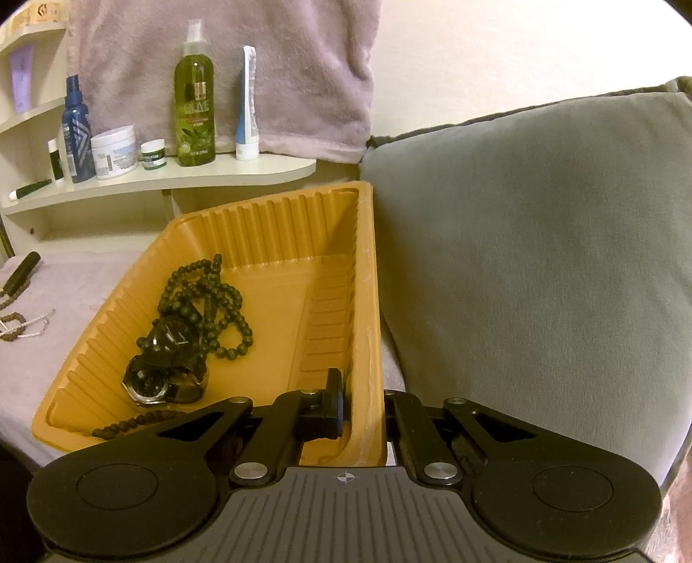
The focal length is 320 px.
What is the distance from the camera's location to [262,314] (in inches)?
10.03

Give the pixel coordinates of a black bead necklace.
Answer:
[208,295]

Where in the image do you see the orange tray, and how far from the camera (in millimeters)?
(329, 225), 295 millimeters

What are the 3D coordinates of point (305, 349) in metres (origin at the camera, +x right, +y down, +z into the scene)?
(-0.029, 0.035, 0.215)

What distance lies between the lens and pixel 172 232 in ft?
0.932

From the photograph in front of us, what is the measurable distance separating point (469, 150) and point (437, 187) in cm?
3.8

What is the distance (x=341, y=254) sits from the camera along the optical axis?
30.5 centimetres

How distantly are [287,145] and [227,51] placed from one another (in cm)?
14.4

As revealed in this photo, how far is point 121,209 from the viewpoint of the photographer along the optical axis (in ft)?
1.272

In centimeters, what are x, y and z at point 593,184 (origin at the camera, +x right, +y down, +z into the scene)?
(13.4, -6.1, 13.0)

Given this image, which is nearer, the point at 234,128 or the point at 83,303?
the point at 83,303

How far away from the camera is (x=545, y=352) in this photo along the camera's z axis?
0.492ft

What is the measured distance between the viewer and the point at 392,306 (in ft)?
0.868

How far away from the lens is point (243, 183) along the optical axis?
0.312 m

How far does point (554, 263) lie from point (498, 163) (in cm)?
7.9

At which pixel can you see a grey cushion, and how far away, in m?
[541,260], 0.154 m

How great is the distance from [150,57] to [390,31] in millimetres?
302

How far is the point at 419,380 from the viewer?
0.231 meters

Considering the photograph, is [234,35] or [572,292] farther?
[234,35]

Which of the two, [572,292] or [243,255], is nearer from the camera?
[572,292]
